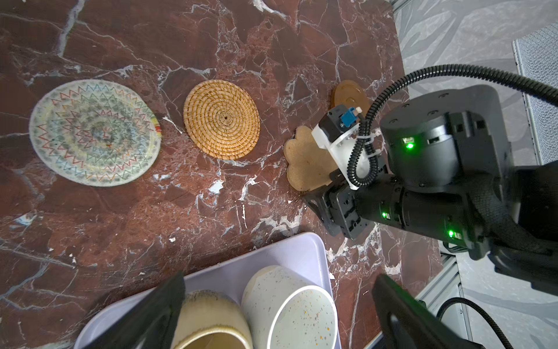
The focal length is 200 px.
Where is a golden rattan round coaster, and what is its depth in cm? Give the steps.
Position in the image: (221, 117)
Edges: (221, 80), (221, 158)
Span in pixels = 158 - 80 = 78 px
Real span: about 10.5 cm
Distance = focal length * real span / span in pixels = 200 * 10.5 / 78 = 26.9 cm
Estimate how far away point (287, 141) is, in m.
0.328
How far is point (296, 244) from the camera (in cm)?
31.3
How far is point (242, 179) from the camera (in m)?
0.285
